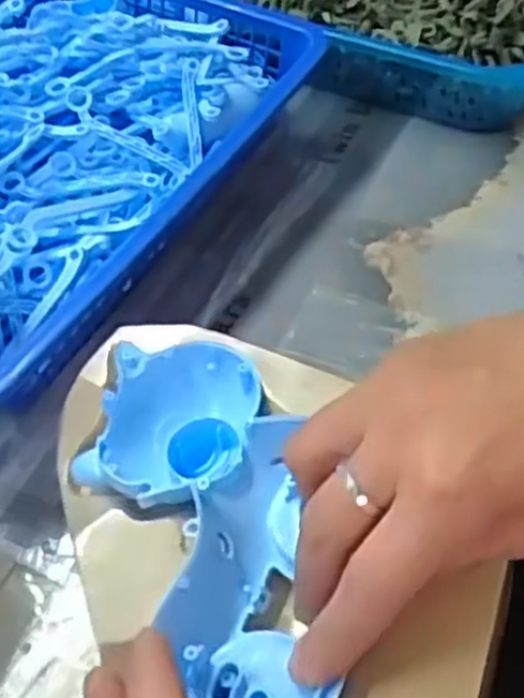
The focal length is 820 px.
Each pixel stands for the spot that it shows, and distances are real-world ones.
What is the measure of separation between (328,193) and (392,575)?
0.886 feet

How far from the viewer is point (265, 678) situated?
283 millimetres

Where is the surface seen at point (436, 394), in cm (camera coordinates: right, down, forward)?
(5.3, 1.3, 25.1)

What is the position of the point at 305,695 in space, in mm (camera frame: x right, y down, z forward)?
(14, 108, 274)

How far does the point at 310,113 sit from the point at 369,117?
0.131ft

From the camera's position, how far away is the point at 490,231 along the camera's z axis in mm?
441

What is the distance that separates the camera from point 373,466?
0.838 ft

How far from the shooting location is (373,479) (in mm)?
255

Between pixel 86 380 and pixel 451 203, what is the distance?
232mm

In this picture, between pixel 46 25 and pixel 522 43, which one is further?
pixel 522 43

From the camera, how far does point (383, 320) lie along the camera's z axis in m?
0.415

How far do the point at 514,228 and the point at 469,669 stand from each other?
249 millimetres

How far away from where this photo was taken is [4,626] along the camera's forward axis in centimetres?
34.4

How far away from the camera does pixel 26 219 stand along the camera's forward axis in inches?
14.84

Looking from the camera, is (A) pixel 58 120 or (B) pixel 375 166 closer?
(A) pixel 58 120

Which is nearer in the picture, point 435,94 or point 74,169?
point 74,169

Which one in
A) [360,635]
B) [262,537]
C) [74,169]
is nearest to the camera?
[360,635]

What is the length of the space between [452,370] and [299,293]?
0.179 m

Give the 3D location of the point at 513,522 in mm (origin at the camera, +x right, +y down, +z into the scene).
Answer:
(74, 50, 246)

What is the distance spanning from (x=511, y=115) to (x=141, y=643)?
380 millimetres

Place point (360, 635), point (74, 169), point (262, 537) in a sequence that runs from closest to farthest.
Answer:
point (360, 635)
point (262, 537)
point (74, 169)

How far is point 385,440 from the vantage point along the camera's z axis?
0.255 metres

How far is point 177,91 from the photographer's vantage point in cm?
44.4
